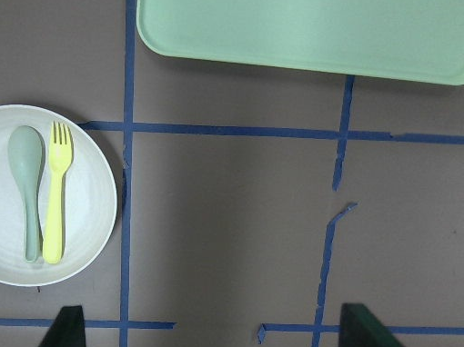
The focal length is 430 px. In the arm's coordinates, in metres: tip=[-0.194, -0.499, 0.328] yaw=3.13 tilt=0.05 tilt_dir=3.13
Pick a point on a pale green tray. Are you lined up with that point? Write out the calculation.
Pale green tray: at (394, 36)
Going straight down, the gripper lands at: (182, 187)
Error right in the picture ≈ 0.226 m
Error up in the picture ≈ 0.155 m
Picture right, in the arm's axes = (cos(yaw), sin(yaw)) = (cos(3.13), sin(3.13)) = (-1.000, 0.012)
Picture up, in the arm's axes = (-sin(yaw), cos(yaw)) = (-0.012, -1.000)
Move = error right * picture right + error up * picture up = 0.226 * (-1.000, 0.012) + 0.155 * (-0.012, -1.000) = (-0.228, -0.152) m
Goal = tip + move = (-0.194, -0.499) + (-0.228, -0.152) = (-0.422, -0.651) m
Distance to move = sqrt((-0.228)^2 + (-0.152)^2) = 0.274 m
Lined up (within 0.02 m)? 0.274 >= 0.02, so no
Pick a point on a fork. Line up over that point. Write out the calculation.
Fork: at (60, 138)
Going straight down, the gripper lands at: (182, 187)
Error right in the picture ≈ -0.128 m
Error up in the picture ≈ 0.057 m
Picture right, in the arm's axes = (cos(yaw), sin(yaw)) = (cos(3.13), sin(3.13)) = (-1.000, 0.012)
Picture up, in the arm's axes = (-sin(yaw), cos(yaw)) = (-0.012, -1.000)
Move = error right * picture right + error up * picture up = -0.128 * (-1.000, 0.012) + 0.057 * (-0.012, -1.000) = (0.127, -0.059) m
Goal = tip + move = (-0.194, -0.499) + (0.127, -0.059) = (-0.067, -0.558) m
Distance to move = sqrt(0.127^2 + (-0.059)^2) = 0.140 m
Lined up already (within 0.02 m)? 0.140 >= 0.02, so no
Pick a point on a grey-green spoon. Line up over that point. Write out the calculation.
Grey-green spoon: at (24, 147)
Going straight down, the gripper lands at: (182, 187)
Error right in the picture ≈ -0.166 m
Error up in the picture ≈ 0.048 m
Picture right, in the arm's axes = (cos(yaw), sin(yaw)) = (cos(3.13), sin(3.13)) = (-1.000, 0.012)
Picture up, in the arm's axes = (-sin(yaw), cos(yaw)) = (-0.012, -1.000)
Move = error right * picture right + error up * picture up = -0.166 * (-1.000, 0.012) + 0.048 * (-0.012, -1.000) = (0.165, -0.050) m
Goal = tip + move = (-0.194, -0.499) + (0.165, -0.050) = (-0.029, -0.549) m
Distance to move = sqrt(0.165^2 + (-0.050)^2) = 0.172 m
Lined up already (within 0.02 m)? 0.172 >= 0.02, so no
